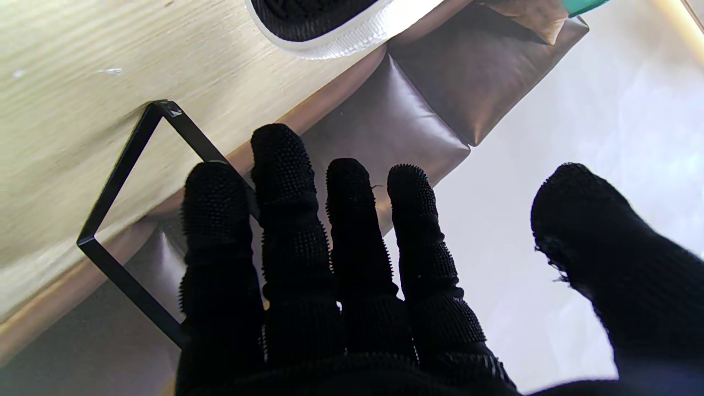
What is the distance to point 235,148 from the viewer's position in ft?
1.193

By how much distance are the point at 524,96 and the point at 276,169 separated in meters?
0.537

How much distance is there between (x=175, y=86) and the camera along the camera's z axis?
0.617 feet

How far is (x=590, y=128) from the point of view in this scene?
0.522m

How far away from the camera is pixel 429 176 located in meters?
0.454

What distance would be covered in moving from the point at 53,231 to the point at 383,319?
28.1 centimetres

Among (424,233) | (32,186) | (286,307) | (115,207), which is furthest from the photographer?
(115,207)

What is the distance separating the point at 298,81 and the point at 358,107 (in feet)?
0.414

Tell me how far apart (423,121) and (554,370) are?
1.401ft

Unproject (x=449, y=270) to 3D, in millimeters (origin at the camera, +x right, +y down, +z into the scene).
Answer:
(34, 28, 112)

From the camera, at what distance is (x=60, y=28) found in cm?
11.0

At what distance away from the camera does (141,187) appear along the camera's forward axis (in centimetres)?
27.5

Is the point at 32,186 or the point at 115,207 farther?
the point at 115,207

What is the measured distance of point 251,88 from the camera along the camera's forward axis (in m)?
0.265

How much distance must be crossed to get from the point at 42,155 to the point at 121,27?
88 mm

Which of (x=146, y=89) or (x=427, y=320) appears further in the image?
(x=146, y=89)

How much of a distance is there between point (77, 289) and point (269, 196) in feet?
1.286

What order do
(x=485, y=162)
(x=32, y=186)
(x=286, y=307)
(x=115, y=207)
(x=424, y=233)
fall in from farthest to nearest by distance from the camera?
(x=485, y=162) > (x=115, y=207) > (x=32, y=186) > (x=424, y=233) > (x=286, y=307)

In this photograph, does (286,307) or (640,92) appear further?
(640,92)

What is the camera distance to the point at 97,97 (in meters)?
0.151

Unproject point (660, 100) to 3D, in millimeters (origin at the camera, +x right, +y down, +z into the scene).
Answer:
(567, -179, 555)

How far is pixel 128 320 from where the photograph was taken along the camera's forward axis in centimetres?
33.6

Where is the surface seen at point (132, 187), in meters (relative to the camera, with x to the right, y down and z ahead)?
(-0.198, -0.007, 0.261)
